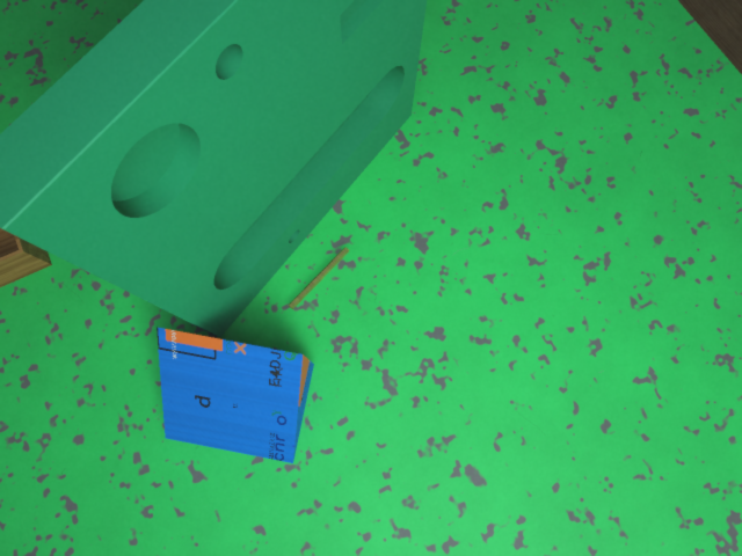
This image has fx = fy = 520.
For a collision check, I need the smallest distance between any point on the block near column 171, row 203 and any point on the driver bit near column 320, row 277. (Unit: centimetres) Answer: 2.2
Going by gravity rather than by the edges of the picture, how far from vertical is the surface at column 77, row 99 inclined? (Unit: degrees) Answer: 90
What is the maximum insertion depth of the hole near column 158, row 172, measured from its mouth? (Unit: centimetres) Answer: 1.1
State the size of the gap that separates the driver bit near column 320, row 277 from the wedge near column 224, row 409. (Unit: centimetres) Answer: 3.4
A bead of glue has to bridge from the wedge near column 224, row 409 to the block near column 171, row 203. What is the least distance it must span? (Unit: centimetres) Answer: 0.6
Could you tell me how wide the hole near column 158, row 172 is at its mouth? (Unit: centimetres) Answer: 4.0
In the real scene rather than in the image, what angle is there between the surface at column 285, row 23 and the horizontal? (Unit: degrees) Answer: 90
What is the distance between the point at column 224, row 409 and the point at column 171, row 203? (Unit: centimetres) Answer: 16.0
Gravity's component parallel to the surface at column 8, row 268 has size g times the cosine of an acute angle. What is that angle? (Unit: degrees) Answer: 0
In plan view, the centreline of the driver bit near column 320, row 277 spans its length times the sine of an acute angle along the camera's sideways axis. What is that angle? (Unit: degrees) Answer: 42
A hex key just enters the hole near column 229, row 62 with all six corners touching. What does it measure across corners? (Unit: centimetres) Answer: 1.3
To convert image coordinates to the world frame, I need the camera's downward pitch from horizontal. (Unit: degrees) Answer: 75
